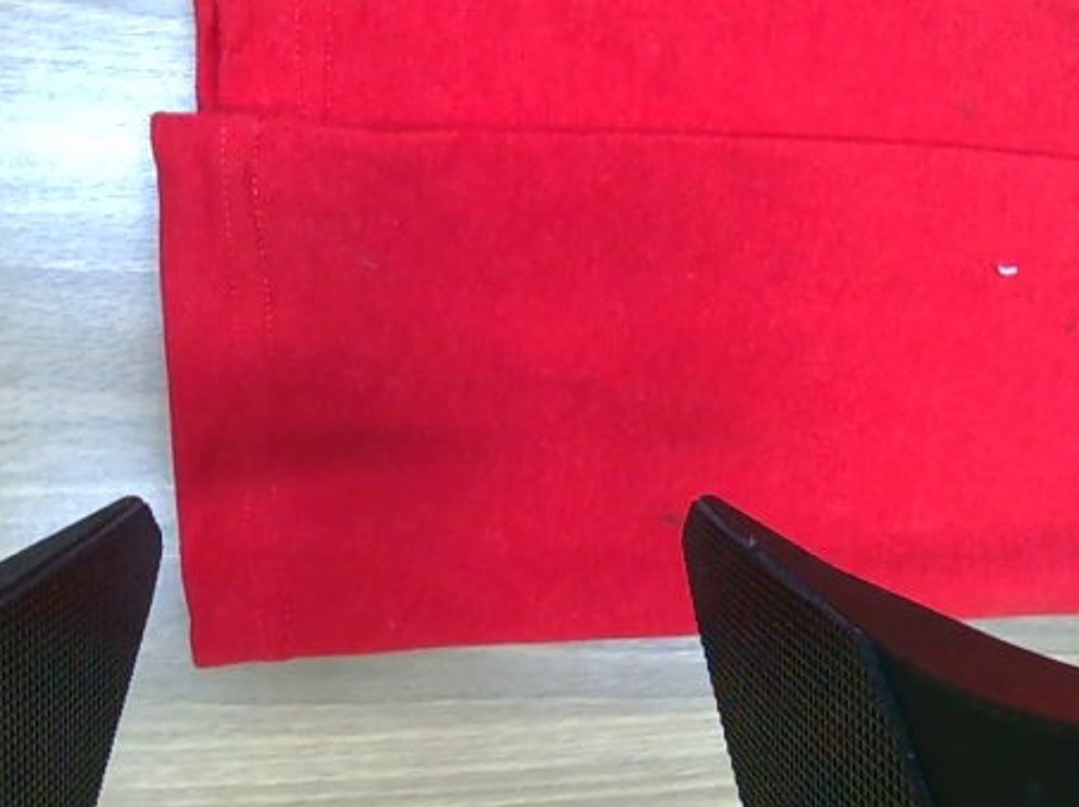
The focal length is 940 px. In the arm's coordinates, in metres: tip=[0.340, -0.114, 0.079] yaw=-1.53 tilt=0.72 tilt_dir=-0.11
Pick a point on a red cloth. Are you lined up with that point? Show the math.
Red cloth: pixel (472, 355)
Going straight down, the gripper lands at: (391, 425)
Gap right in the image ≈ 0.019 m
Gap up in the image ≈ 0.015 m
Image right, in the arm's axes = (cos(yaw), sin(yaw)) = (cos(-1.53), sin(-1.53)) = (0.041, -0.999)
Image up, in the arm's axes = (-sin(yaw), cos(yaw)) = (0.999, 0.041)
Move = gap right × image right + gap up × image up = 0.019 × (0.041, -0.999) + 0.015 × (0.999, 0.041) = (0.016, -0.018) m
New position = tip + move = (0.340, -0.114) + (0.016, -0.018) = (0.356, -0.132) m
Distance to move = √(0.016² + (-0.018)²) = 0.024 m
Lined up (within 0.02 m)? 0.024 ≥ 0.02, so no
